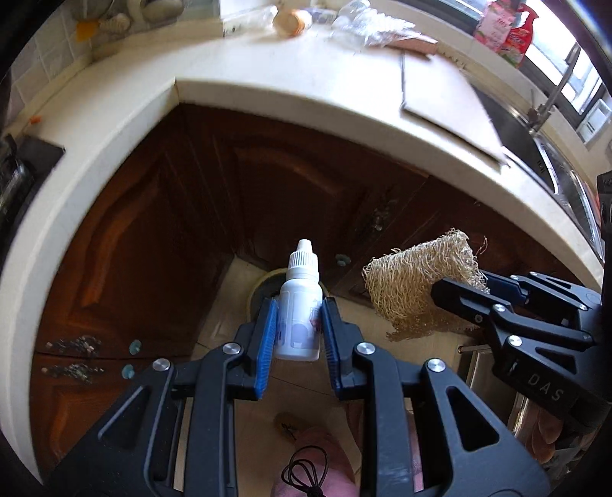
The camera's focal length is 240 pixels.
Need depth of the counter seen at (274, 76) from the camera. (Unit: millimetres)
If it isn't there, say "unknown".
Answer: 239 mm
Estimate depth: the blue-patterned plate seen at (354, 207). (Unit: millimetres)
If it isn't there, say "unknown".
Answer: unknown
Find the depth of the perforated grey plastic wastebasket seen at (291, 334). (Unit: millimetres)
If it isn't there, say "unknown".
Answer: unknown
